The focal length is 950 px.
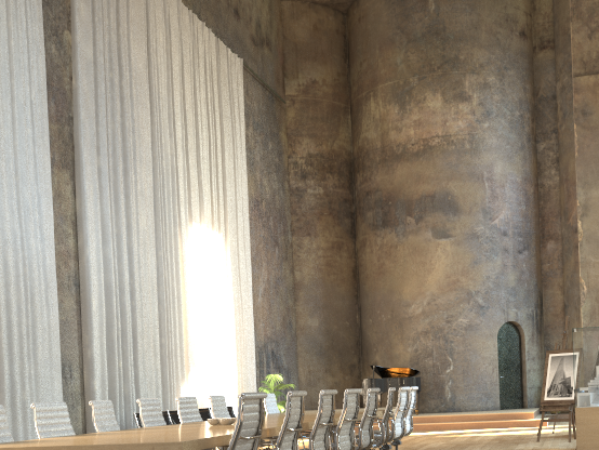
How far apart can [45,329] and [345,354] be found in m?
14.0

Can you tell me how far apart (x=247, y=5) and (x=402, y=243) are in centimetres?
692

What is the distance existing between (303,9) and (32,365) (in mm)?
16796

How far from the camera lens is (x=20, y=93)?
13.5m

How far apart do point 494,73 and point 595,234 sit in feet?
29.7

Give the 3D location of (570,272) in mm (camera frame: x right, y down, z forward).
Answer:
(7104, 1229, 25159)

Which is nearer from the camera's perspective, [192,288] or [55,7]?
[55,7]

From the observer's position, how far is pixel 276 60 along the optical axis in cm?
2630

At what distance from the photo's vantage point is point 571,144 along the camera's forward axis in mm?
25440

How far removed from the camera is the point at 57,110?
14.8 m

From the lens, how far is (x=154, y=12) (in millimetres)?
18240

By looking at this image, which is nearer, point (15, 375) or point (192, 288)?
point (15, 375)

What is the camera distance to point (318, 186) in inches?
1050

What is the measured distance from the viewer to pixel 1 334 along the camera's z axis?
12.1 metres

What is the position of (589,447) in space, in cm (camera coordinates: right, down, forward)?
(300, 225, 953)

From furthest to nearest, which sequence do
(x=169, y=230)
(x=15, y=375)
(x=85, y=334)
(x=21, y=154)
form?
(x=169, y=230), (x=85, y=334), (x=21, y=154), (x=15, y=375)

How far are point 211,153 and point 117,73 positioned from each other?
4.18 meters

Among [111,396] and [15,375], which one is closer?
[15,375]

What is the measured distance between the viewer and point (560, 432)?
60.2 feet

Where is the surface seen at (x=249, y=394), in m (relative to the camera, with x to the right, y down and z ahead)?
(-0.31, 1.01, 5.69)

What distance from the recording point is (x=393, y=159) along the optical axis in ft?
84.3

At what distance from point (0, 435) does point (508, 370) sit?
19846 mm

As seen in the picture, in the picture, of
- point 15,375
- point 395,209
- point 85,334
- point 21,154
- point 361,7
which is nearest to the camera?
point 15,375
